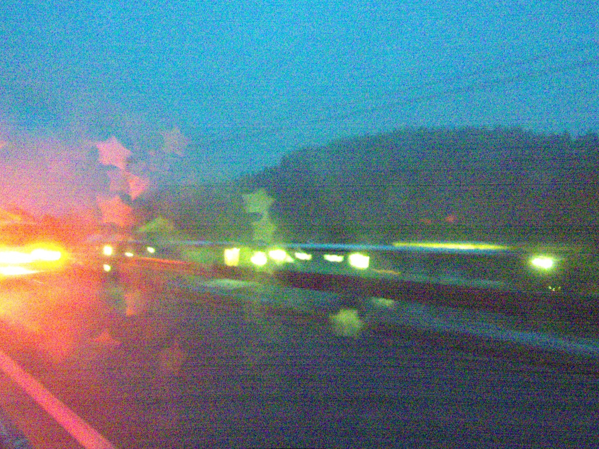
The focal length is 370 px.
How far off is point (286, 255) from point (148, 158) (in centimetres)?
3850

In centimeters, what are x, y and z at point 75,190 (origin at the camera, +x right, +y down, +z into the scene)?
(-208, -31, 340)

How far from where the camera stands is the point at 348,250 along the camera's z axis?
120 feet

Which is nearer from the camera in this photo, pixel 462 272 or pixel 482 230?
pixel 482 230

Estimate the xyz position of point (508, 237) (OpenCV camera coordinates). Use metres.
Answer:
(10.59, 0.62, 19.37)

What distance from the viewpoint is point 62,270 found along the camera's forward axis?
29.6 ft

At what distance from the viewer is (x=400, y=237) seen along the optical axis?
21.4 m

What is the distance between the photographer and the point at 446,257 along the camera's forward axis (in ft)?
97.1

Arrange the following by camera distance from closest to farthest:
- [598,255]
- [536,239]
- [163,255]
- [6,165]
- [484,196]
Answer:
[6,165]
[598,255]
[536,239]
[484,196]
[163,255]

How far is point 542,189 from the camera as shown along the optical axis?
1925 cm

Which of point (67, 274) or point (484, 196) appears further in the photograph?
point (484, 196)

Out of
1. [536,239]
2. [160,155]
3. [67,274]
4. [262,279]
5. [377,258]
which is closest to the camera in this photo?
[160,155]

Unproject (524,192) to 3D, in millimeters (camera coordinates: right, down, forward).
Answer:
(10161, -1413, 17247)

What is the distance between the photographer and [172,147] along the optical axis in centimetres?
299

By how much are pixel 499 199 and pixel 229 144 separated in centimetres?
1932

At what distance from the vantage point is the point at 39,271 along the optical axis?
8.70 meters

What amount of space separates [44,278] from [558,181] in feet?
70.5

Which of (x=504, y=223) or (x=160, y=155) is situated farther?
(x=504, y=223)

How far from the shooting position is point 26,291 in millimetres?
8450

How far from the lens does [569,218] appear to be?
59.1 ft

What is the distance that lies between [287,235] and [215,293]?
67.6 feet

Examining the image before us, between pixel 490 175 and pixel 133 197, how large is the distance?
18.4 meters

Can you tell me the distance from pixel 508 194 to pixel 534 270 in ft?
11.7
